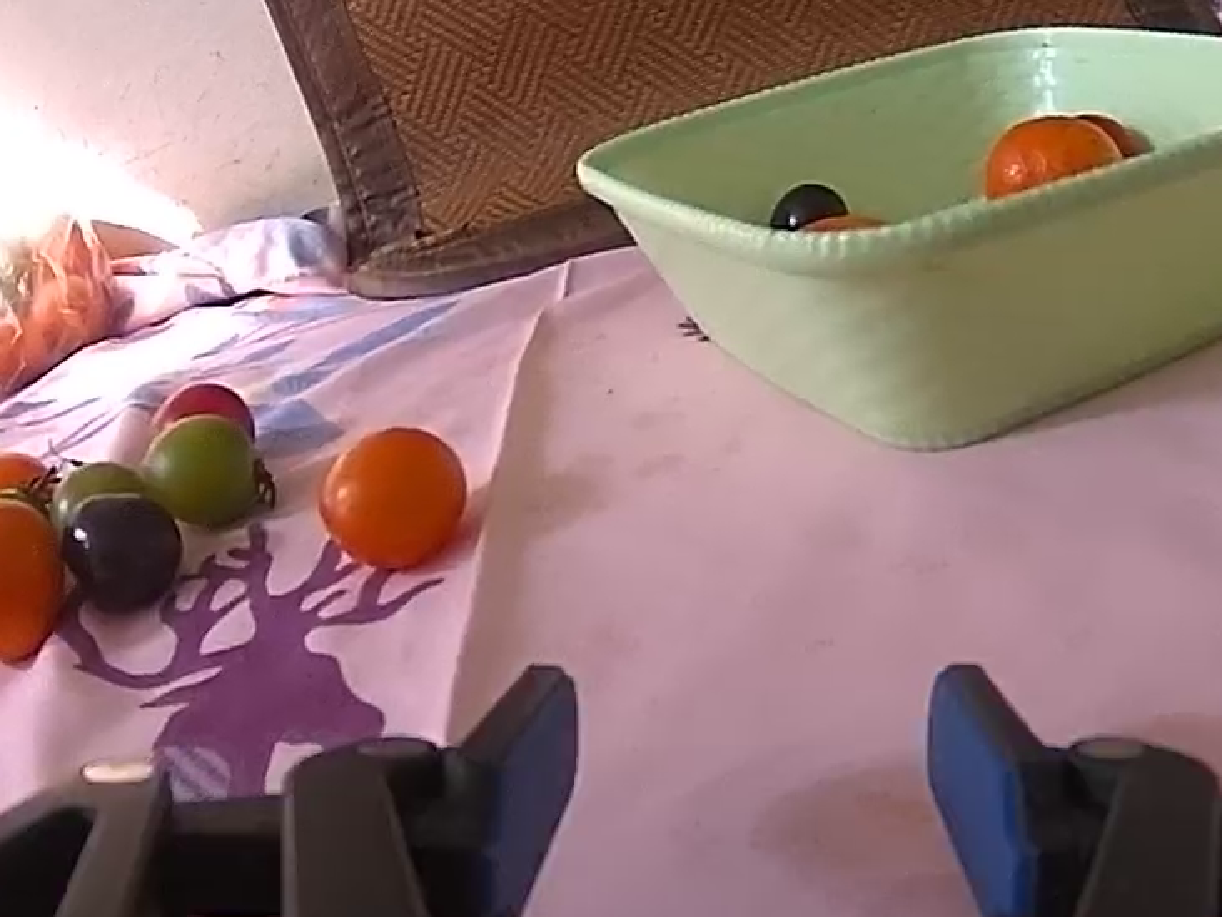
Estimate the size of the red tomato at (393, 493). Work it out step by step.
Actual size ≈ 3.0 cm
Opposite edges: (393, 428), (393, 568)
Apparent size = 568 - 428 = 140 px
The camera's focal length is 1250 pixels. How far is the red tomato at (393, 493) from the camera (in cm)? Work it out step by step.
Depth = focal length · actual size / apparent size = 1250 · 3.0 / 140 = 26.8 cm
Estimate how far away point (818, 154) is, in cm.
38.1
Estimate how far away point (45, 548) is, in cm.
25.7
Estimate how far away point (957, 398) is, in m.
0.248
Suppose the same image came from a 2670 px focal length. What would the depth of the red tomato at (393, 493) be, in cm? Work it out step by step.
Depth = focal length · actual size / apparent size = 2670 · 3.0 / 140 = 57.2 cm
